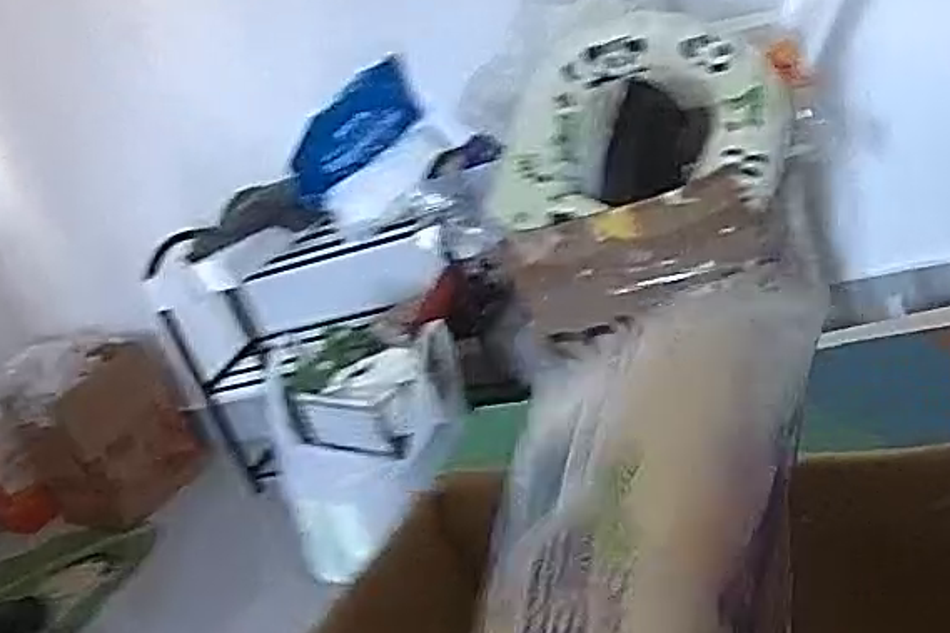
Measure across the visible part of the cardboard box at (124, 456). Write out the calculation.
Physical span ~ 31.5 cm
Opposite edges: (76, 380), (158, 509)
Span in the image = sqrt((158 - 76)**2 + (509 - 380)**2) = 153 px
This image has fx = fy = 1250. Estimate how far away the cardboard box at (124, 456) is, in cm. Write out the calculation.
Distance = focal length * physical span / span in the image = 1250 * 31.5 / 153 = 257.4 cm
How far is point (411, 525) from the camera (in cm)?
30.1
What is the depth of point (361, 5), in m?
2.04
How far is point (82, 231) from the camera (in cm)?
246.7
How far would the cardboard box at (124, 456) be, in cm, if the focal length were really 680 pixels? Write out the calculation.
Distance = focal length * physical span / span in the image = 680 * 31.5 / 153 = 140.0 cm
